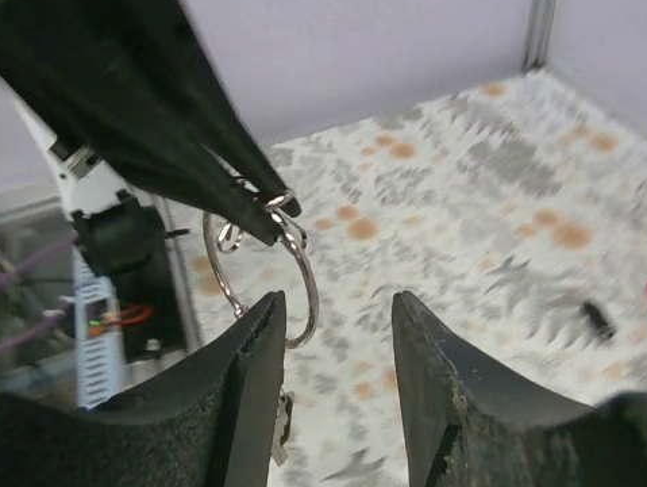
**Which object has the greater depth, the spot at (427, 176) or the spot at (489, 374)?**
The spot at (427, 176).

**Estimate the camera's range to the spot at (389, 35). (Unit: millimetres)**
Approx. 876 mm.

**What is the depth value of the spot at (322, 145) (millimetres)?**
Approx. 842 mm.

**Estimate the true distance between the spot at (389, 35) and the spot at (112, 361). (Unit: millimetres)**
Approx. 654 mm.

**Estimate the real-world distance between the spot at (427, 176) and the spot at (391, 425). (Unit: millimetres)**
Approx. 383 mm.

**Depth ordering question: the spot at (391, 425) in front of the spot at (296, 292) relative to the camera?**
Yes.

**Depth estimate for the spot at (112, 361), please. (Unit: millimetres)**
Approx. 588 mm.

